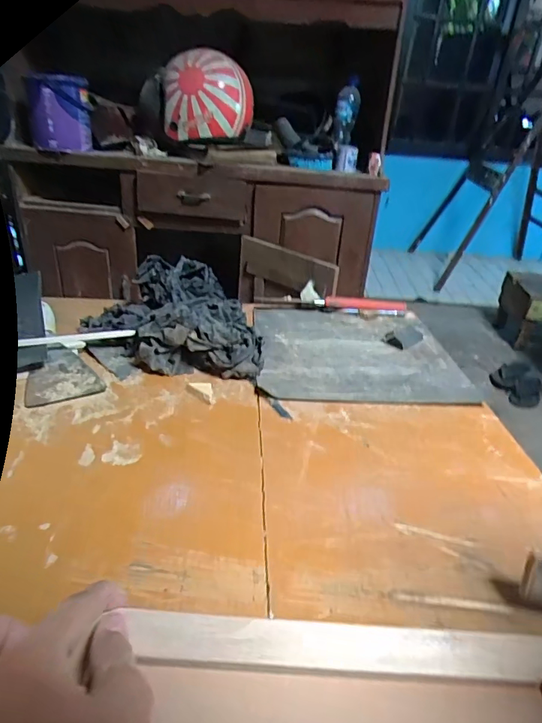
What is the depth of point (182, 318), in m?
0.505
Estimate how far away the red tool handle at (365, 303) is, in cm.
68.6
